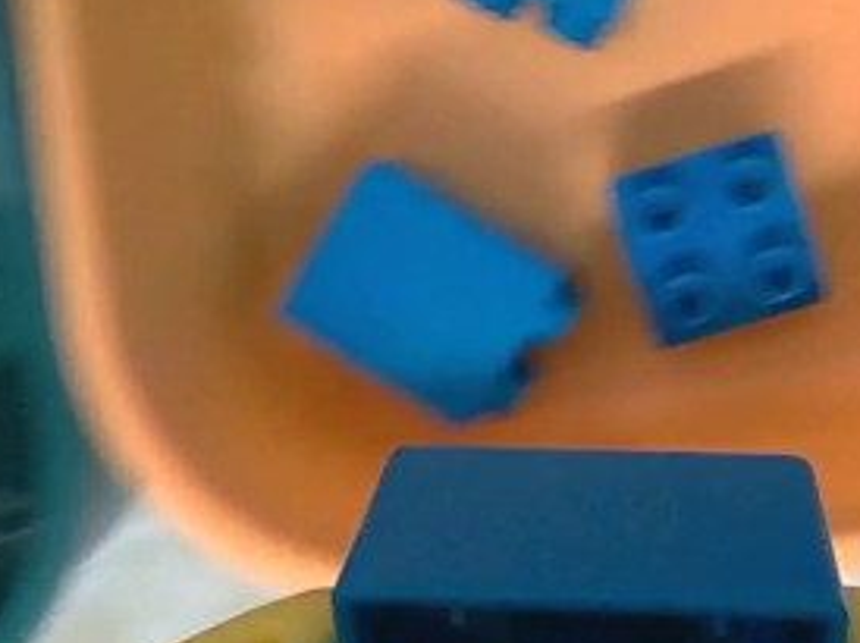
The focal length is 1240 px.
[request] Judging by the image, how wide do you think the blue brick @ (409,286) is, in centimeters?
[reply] About 4.2 centimeters.
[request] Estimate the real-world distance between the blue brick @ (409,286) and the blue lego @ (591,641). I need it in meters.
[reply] About 0.135 meters.
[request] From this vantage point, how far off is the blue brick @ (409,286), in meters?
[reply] About 0.208 meters.
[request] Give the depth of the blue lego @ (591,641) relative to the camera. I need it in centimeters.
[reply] About 7.7 centimeters.
